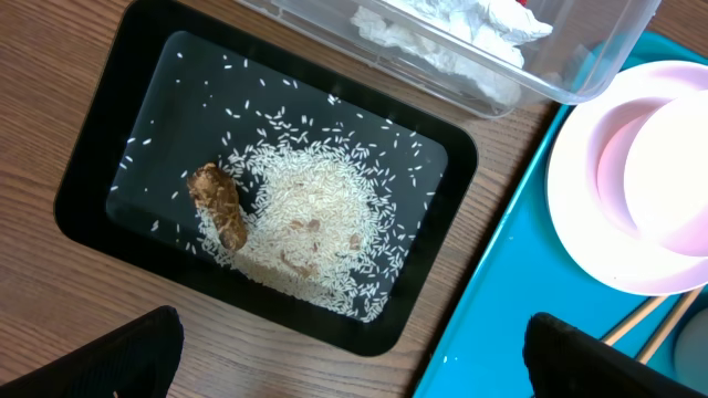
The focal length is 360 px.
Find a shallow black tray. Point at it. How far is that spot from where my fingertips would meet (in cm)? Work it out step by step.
Where the fingertips would meet: pixel (351, 327), depth ≈ 9.5 cm
Shallow black tray: pixel (156, 18), depth ≈ 26.0 cm
Forward = object depth − fingertip depth = 26.0 − 9.5 = 16.5 cm
Right of the fingertips ≈ -14.4 cm
Down from the fingertips ≈ -16.6 cm
Total distance = √(forward² + right² + down²) = √(16.5² + (-14.4)² + (-16.6)²) = 27.5 cm
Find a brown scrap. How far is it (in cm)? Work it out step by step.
Pixel: (210, 182)
Edge pixels: (199, 169), (246, 240)
Span in pixels = √((246 − 199)² + (240 − 169)²) = 85 px
Real span ≈ 6.4 cm
Distance = focal length × real span ÷ span in pixels = 360 × 6.4 ÷ 85 = 27.1 cm
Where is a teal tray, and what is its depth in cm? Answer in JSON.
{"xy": [529, 281], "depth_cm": 30.9}
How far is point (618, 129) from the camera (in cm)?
28.2
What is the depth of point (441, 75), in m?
0.276
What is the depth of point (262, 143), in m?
0.289
